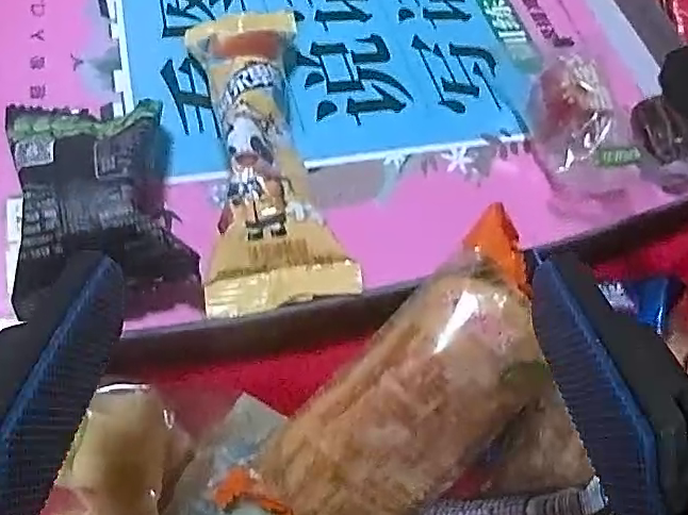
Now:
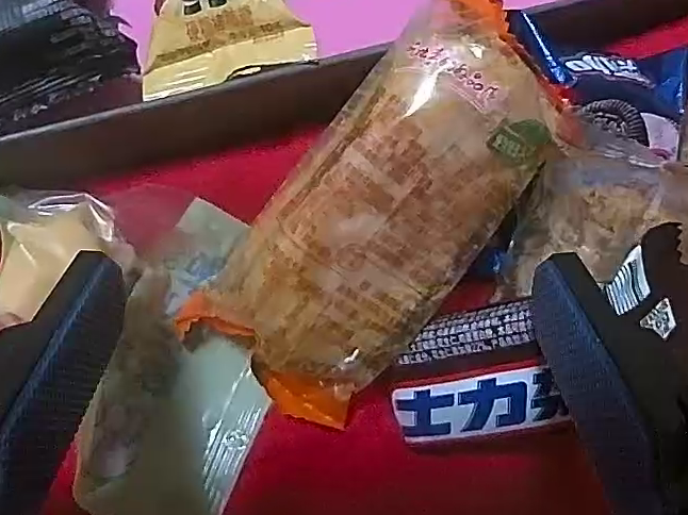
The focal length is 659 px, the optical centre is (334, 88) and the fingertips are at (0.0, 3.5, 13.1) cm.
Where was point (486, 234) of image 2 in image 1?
[486, 441]
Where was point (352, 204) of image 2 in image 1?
[384, 418]
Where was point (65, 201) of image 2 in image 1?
[131, 390]
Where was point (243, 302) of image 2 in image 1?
[283, 486]
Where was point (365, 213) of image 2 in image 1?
[393, 425]
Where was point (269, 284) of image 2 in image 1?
[309, 476]
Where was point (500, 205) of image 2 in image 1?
[501, 421]
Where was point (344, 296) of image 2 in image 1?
[368, 486]
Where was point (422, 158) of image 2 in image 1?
[445, 386]
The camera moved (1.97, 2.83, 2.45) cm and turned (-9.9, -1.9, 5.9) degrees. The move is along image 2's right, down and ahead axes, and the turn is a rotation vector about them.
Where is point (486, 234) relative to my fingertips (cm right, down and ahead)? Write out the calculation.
Same point in image 1: (486, 441)
Lens distortion: too large to triangulate
Estimated depth ~ 13.6 cm
Right of the camera = (x - centre x) * depth / focal length = (486 - 334) * 13.6 / 659 = 3.1 cm
Down from the camera = (y - centre y) * depth / focal length = (234 - 88) * 13.6 / 659 = 3.0 cm
From the fingertips = (right, down, depth) - fingertips = (3.1, 3.0, 13.6) - (0.0, 3.5, 13.1) = (3.1, -0.5, 0.5) cm
Would the fingertips close on that exact spot? maybe
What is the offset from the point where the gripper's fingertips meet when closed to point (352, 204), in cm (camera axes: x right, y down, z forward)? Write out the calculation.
Same point in image 1: (384, 418)
Lens distortion: too large to triangulate
Estimated depth ~ 12.7 cm
Right of the camera = (x - centre x) * depth / focal length = (352 - 334) * 12.7 / 659 = 0.3 cm
Down from the camera = (y - centre y) * depth / focal length = (204 - 88) * 12.7 / 659 = 2.2 cm
From the fingertips = (right, down, depth) - fingertips = (0.3, 2.2, 12.7) - (0.0, 3.5, 13.1) = (0.3, -1.3, -0.4) cm
Would the fingertips close on that exact spot? maybe
